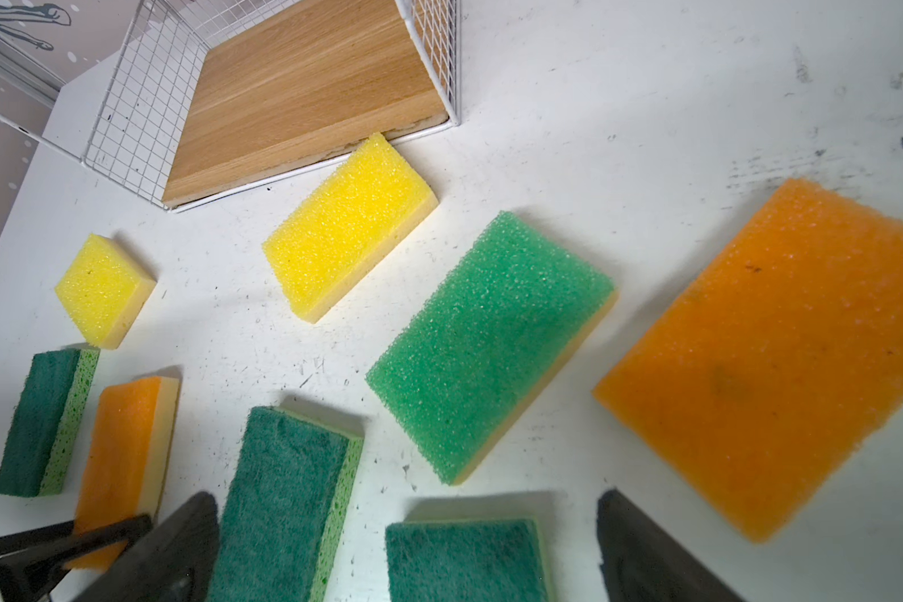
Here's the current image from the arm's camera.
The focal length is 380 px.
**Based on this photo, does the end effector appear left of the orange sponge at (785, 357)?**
yes

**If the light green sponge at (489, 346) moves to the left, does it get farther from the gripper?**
no

